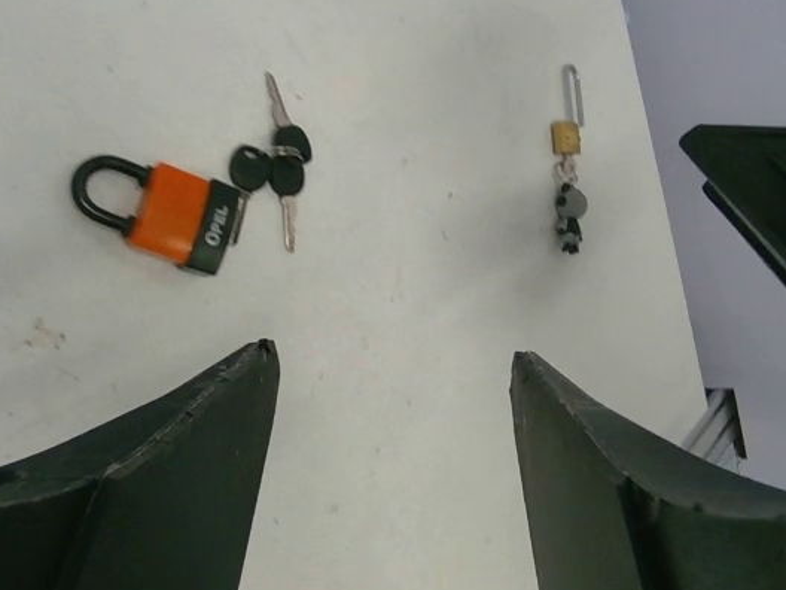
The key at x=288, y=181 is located 23.3 cm from the end effector's fingertips.
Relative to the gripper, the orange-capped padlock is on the left.
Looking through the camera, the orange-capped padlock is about 30.1 cm away.
